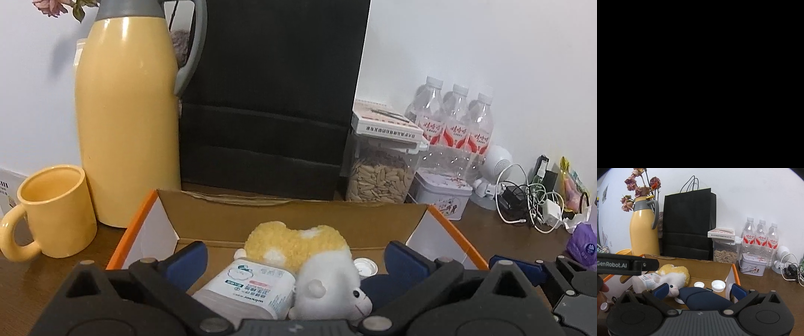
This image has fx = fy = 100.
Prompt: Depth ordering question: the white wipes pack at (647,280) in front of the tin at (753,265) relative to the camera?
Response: Yes

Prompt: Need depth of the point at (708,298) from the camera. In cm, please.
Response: 15.1

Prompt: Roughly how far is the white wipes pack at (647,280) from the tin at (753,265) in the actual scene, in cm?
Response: 35.1

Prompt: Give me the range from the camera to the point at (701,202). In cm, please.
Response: 32.7

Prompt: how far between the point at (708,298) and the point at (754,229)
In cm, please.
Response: 37.5

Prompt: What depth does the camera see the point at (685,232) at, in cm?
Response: 40.7

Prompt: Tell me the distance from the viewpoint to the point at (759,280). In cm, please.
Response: 30.9

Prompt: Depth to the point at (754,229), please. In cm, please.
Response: 36.7

